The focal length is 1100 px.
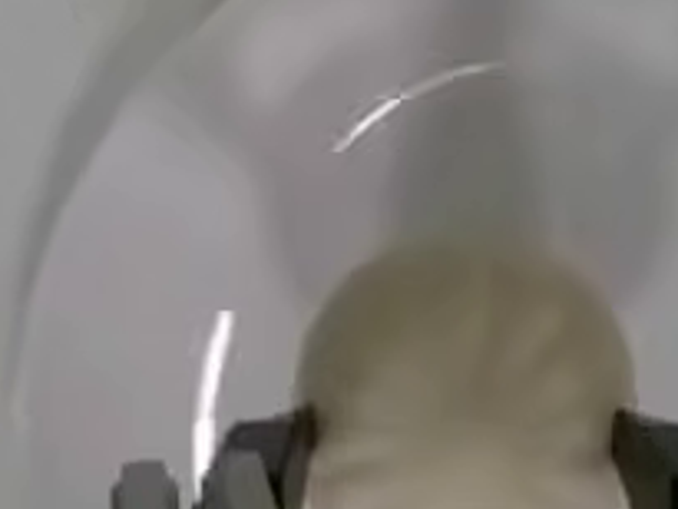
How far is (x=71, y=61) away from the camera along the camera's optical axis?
0.317 meters

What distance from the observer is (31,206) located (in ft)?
1.050

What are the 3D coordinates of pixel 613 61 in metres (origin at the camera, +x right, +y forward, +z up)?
(0.079, 0.308, 0.055)

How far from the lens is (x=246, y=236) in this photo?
1.010 feet

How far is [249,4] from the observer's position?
0.291 meters

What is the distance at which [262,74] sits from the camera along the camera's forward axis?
11.70 inches

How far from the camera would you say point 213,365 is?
12.28 inches

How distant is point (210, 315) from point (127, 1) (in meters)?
0.093

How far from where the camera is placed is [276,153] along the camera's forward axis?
0.304 m

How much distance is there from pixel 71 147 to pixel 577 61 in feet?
0.482

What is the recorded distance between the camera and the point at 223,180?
0.303 meters

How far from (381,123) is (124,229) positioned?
0.076 meters

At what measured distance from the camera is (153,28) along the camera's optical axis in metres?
0.317

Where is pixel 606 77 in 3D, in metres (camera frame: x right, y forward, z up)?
(0.077, 0.309, 0.051)

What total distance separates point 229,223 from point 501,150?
0.079 m

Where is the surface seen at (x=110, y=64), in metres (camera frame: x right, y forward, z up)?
(-0.065, 0.317, 0.055)
